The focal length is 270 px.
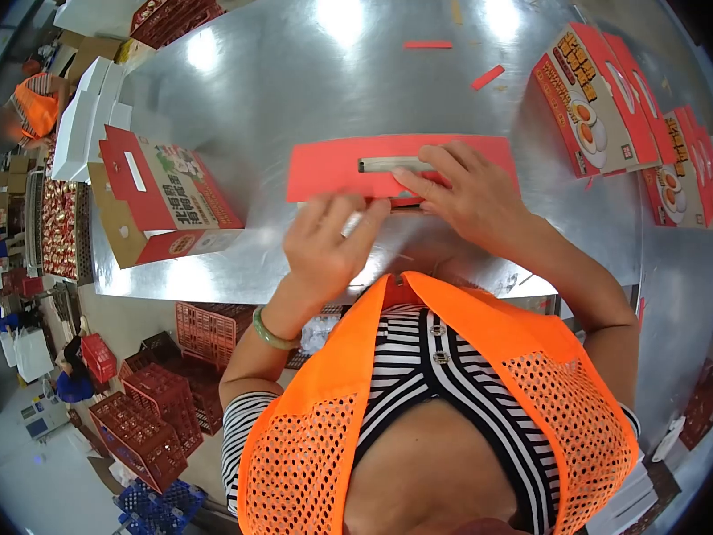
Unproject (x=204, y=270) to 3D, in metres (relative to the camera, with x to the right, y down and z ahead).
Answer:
(-0.380, 0.008, 0.609)

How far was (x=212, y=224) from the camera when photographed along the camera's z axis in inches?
18.63

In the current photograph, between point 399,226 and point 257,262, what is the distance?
0.32 m

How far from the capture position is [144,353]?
1.27 m

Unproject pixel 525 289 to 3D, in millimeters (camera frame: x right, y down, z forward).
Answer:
(358, 46, 498)

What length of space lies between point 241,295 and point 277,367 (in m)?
0.33

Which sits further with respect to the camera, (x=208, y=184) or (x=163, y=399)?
(x=163, y=399)

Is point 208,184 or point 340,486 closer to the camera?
point 340,486

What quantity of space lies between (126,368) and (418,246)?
1735 mm

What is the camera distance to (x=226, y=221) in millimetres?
525

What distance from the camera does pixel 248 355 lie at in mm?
325

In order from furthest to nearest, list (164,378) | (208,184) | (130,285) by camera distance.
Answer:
(164,378) > (130,285) > (208,184)

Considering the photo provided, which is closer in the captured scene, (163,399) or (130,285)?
(130,285)

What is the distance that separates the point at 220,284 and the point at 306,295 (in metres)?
0.42

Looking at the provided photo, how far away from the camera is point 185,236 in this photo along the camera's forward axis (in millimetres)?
410

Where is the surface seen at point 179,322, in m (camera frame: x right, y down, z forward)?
(-0.969, 0.310, 1.256)

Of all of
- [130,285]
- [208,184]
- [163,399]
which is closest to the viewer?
[208,184]

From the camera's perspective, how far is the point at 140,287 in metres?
0.64

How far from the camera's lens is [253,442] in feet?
0.62

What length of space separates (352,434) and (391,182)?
0.26 metres

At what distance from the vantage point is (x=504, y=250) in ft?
0.82

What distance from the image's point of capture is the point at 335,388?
207 mm

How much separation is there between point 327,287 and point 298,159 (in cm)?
17.0
